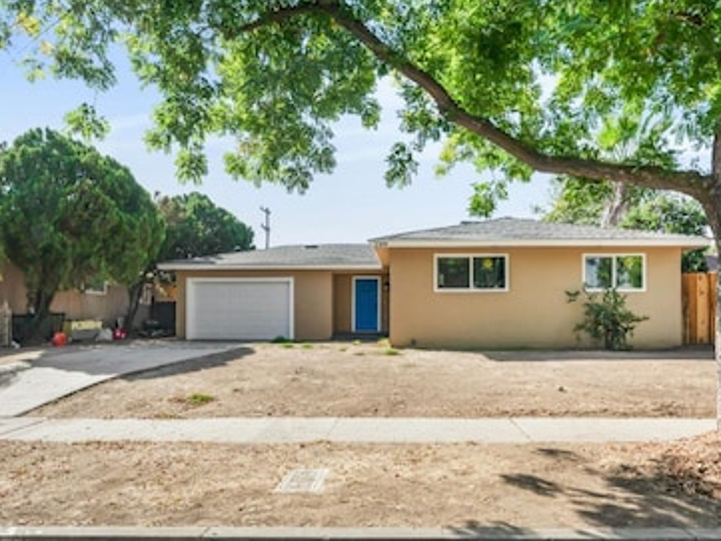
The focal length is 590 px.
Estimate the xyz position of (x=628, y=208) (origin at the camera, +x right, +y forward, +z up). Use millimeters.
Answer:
(12920, 28102, 2926)

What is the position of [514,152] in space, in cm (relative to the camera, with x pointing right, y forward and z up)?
(159, 610, 119)

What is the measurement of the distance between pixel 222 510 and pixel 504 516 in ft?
6.73

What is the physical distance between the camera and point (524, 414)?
7.62 metres

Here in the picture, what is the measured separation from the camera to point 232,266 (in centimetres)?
2047

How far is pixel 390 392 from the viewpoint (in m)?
8.98

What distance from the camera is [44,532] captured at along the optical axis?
3.94 metres

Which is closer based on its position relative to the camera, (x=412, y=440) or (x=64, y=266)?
(x=412, y=440)

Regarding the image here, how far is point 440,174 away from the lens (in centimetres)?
835

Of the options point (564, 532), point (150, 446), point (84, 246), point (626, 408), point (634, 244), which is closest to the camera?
point (564, 532)

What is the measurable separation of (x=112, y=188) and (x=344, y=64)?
14277 mm

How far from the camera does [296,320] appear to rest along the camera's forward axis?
2061cm

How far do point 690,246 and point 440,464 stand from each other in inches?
506

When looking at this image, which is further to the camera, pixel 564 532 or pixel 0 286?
pixel 0 286

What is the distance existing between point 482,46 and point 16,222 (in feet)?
50.0

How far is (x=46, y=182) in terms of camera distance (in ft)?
57.6

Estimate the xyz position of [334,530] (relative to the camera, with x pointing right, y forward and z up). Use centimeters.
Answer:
(-17, 385, -174)

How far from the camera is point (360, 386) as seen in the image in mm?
9470

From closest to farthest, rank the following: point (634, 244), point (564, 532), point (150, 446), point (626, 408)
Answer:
point (564, 532) < point (150, 446) < point (626, 408) < point (634, 244)

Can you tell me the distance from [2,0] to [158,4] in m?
1.83

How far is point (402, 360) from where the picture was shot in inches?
495

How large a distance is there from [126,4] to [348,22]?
2274mm

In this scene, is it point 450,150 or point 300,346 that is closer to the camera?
point 450,150
